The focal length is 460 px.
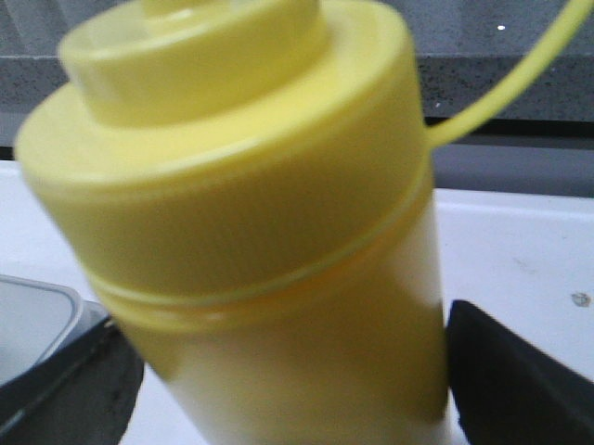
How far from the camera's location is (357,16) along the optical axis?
0.588 ft

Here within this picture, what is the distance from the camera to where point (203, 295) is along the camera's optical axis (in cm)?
7.4

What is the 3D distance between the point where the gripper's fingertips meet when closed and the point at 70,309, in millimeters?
144

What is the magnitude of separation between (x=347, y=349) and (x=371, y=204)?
3.0 cm

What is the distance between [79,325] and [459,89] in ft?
0.78

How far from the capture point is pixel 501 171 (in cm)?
31.0

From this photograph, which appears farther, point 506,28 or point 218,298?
point 506,28

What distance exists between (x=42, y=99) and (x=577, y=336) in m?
0.39

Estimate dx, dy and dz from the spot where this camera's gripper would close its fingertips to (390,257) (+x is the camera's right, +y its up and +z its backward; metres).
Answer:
(0.022, 0.020, -0.003)

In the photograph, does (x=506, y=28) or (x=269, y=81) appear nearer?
(x=269, y=81)

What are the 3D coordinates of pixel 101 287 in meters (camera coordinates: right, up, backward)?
(-0.035, -0.014, -0.083)

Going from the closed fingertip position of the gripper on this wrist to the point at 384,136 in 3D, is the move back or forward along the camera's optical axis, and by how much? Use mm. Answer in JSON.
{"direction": "forward", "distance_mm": 26}

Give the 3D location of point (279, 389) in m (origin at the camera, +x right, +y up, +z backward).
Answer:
(-0.003, -0.031, -0.081)

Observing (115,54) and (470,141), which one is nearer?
(115,54)

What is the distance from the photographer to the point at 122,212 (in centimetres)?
6.9

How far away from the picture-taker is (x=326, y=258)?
7.8 centimetres

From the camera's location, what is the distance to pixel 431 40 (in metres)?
0.28

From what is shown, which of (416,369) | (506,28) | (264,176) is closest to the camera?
(264,176)

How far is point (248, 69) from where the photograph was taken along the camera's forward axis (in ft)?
0.26

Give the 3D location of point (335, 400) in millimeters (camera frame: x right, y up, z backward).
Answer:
(8, -35, -85)

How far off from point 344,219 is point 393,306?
2.5 cm

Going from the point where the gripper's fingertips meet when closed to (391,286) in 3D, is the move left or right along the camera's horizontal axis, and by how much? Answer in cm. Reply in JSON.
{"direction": "right", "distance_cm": 1.8}

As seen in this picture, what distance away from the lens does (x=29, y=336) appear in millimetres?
202

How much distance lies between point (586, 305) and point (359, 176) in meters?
0.20

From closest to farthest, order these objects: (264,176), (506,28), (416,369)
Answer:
(264,176) → (416,369) → (506,28)

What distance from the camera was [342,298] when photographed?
7.9 centimetres
